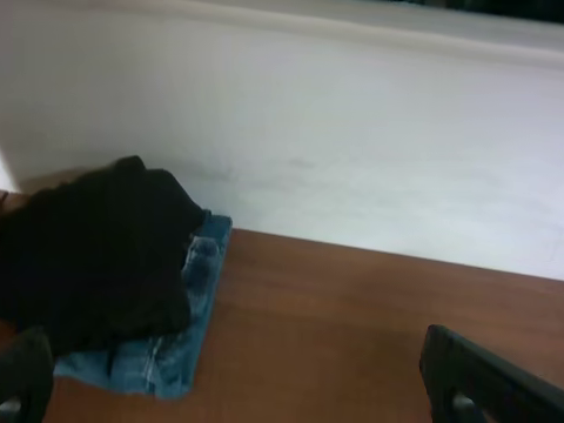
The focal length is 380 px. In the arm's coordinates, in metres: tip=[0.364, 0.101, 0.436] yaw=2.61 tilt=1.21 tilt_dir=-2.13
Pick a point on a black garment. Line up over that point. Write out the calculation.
Black garment: at (92, 264)
Where the gripper would land: below the image
Gap right in the image ≈ -0.156 m
Gap up in the image ≈ 0.225 m
Image right, in the arm's axes = (cos(yaw), sin(yaw)) = (cos(2.61), sin(2.61)) = (-0.862, 0.507)
Image up, in the arm's axes = (-sin(yaw), cos(yaw)) = (-0.507, -0.862)
Move = gap right × image right + gap up × image up = -0.156 × (-0.862, 0.507) + 0.225 × (-0.507, -0.862) = (0.020, -0.273) m
New position = tip + move = (0.364, 0.101) + (0.020, -0.273) = (0.384, -0.172) m
Distance to move = √(0.020² + (-0.273)²) = 0.274 m
Lined up before moving (within 0.02 m)? 0.274 ≥ 0.02, so no
